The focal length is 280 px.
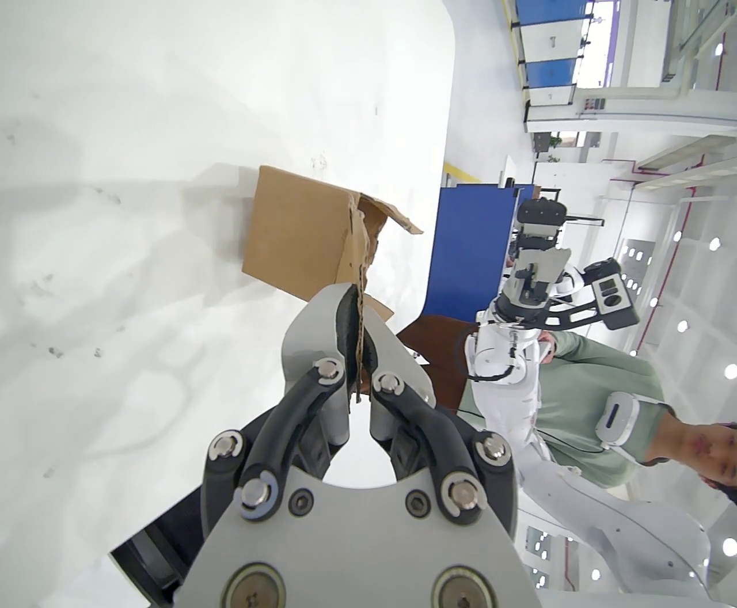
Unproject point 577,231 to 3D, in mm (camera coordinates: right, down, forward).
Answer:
(4478, -1625, 5441)

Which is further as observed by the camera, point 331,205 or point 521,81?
point 521,81

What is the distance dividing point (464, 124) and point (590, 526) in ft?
10.813

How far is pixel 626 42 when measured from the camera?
392.6 cm

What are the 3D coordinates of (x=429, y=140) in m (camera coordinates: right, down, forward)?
(0.132, -0.316, 0.503)

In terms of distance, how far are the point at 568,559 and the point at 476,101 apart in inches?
230.39

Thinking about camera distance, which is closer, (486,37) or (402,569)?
(402,569)

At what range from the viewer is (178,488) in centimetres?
22.4

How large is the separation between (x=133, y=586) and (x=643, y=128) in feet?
24.403

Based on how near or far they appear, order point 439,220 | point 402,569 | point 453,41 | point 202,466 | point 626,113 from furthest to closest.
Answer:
point 626,113, point 439,220, point 453,41, point 202,466, point 402,569

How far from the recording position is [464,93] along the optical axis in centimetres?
253.0

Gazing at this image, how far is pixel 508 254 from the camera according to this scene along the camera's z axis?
103.7 cm

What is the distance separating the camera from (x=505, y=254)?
102.5 cm

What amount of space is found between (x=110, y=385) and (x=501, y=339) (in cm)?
44.5

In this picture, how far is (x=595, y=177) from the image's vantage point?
5472 mm

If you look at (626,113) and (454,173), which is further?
(626,113)

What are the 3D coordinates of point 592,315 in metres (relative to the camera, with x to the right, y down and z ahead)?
(0.308, 0.007, 0.350)

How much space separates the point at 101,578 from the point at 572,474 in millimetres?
861

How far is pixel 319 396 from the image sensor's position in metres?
0.084

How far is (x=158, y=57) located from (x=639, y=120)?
22.570 feet

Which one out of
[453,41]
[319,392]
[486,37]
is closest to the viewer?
[319,392]

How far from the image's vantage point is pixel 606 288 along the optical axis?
32.9 centimetres

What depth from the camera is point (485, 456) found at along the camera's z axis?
0.231ft
